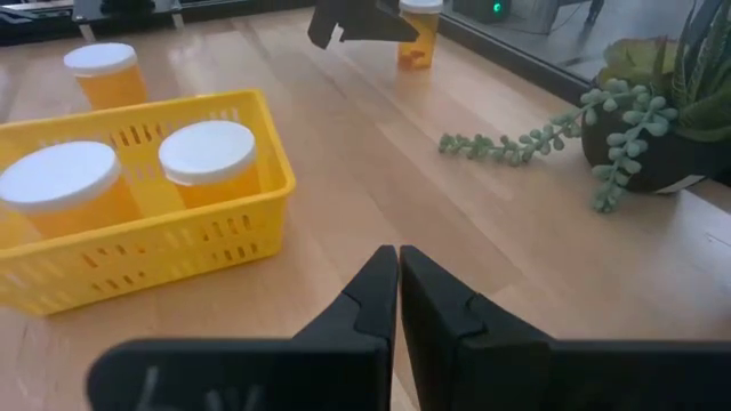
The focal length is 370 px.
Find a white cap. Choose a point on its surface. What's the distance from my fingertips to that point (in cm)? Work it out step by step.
Where the fingertips would meet: pixel (400, 268), depth ≈ 10.9 cm
White cap: pixel (207, 153), depth ≈ 18.0 cm
Forward = object depth - fingertip depth = 18.0 - 10.9 = 7.1 cm
Right of the fingertips ≈ -8.7 cm
Down from the fingertips ≈ -4.3 cm
Straight-line distance = √(forward² + right² + down²) = √(7.1² + (-8.7)² + (-4.3)²) = 12.0 cm
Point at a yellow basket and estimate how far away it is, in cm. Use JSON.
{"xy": [66, 272], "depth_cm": 16.9}
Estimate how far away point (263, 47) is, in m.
0.461
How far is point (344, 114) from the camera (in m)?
0.345
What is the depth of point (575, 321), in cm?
19.5
